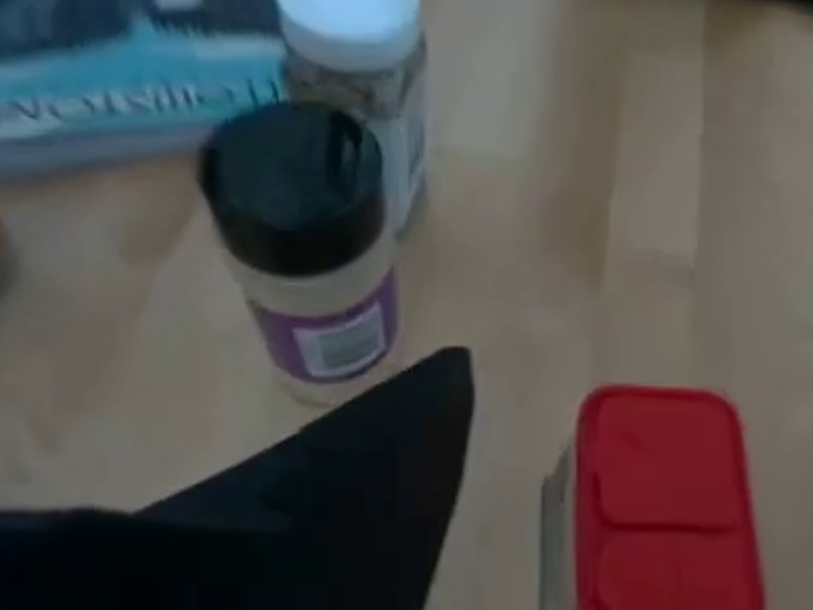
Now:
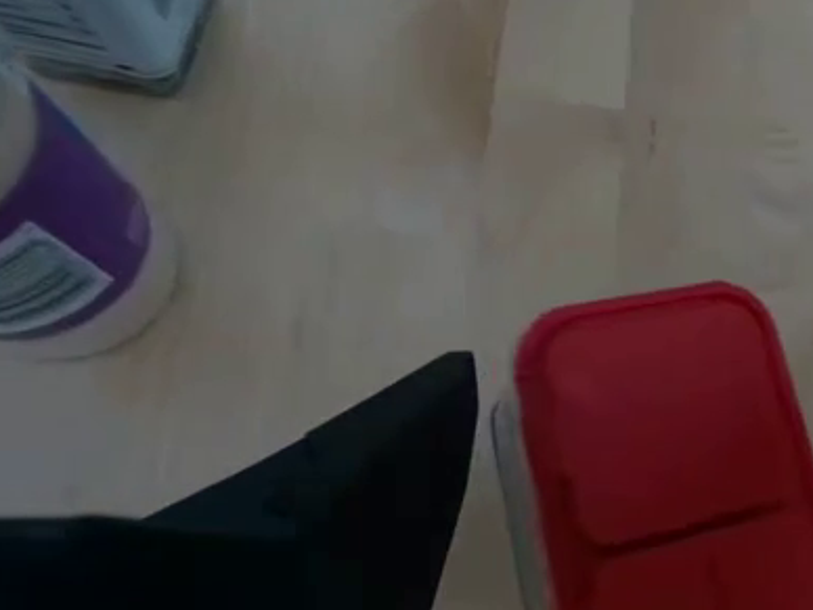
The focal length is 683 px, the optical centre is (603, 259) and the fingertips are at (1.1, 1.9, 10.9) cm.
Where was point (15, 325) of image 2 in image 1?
[336, 370]
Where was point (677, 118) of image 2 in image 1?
[728, 267]
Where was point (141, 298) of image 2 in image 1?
[392, 361]
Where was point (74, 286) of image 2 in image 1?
[370, 349]
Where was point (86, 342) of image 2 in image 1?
[362, 386]
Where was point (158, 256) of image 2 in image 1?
[399, 336]
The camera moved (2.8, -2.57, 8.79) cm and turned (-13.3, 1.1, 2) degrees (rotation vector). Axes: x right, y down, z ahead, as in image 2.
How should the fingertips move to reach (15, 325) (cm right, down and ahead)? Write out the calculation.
In image 1: (336, 370)
Lens distortion: small
Corrected for the turn = (336, 370) rotated by (13.3, -1.1, -2) degrees = (325, 220)
Disparity in x = 325 - 15 = 310 px
Pixels from centre = 325 - 603 = -278 px
Depth = (focal length · move right - pixels from centre · move ahead) / disparity = (683 · 2.8 - (-278) · 8.79) / 310 = (1912.4 - (-2443.62)) / 310 = 4356.02 / 310 = 14.1 cm
Right of the camera ≈ -12.3 cm
Down from the camera ≈ 1.4 cm
From the fingertips = (right, down, depth) - fingertips = (-12.3, 1.4, 14.1) - (1.1, 1.9, 10.9) = (-13.4, -0.5, 3.2) cm
Between the fingers? no
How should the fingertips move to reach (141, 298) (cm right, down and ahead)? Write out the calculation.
In image 1: (392, 361)
Lens distortion: small
Corrected for the turn = (392, 361) rotated by (13.3, -1.1, -2) degrees = (380, 209)
Disparity in x = 380 - 141 = 239 px
Pixels from centre = 380 - 603 = -223 px
Depth = (focal length · move right - pixels from centre · move ahead) / disparity = (683 · 2.8 - (-223) · 8.79) / 239 = (1912.4 - (-1960.17)) / 239 = 3872.57 / 239 = 16.2 cm
Right of the camera = (x - centre x) · depth / focal length = (141 - 603) · 16.2 / 683 = -11.0 cm
Down from the camera = (y - centre y) · depth / focal length = (298 - 259) · 16.2 / 683 = 0.9 cm
From the fingertips = (right, down, depth) - fingertips = (-11.0, 0.9, 16.2) - (1.1, 1.9, 10.9) = (-12.1, -1.0, 5.3) cm
Between the fingers? no
